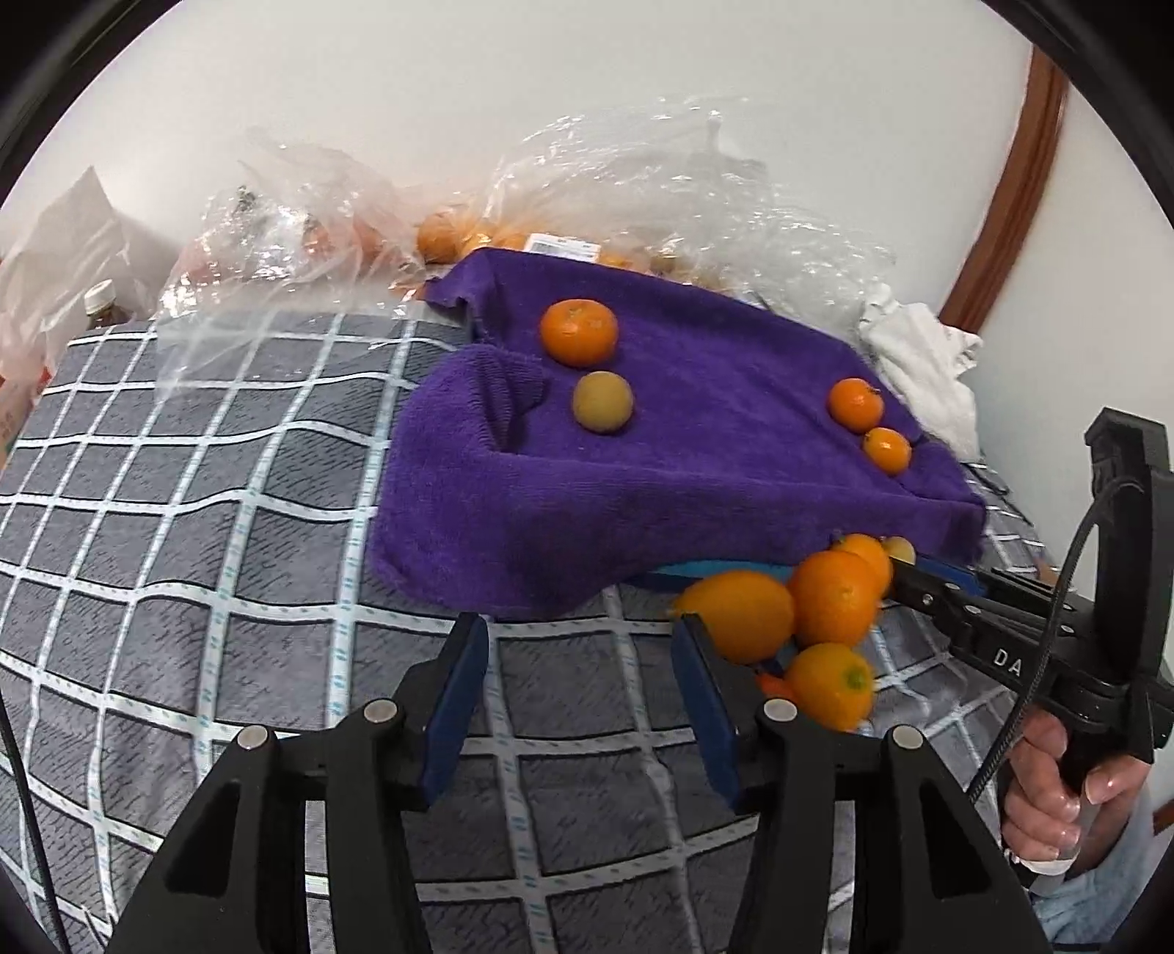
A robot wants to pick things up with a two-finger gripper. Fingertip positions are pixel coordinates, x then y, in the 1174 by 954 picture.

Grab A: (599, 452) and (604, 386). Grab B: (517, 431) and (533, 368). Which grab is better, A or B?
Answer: A

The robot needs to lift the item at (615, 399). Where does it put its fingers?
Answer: [[548, 407], [642, 418]]

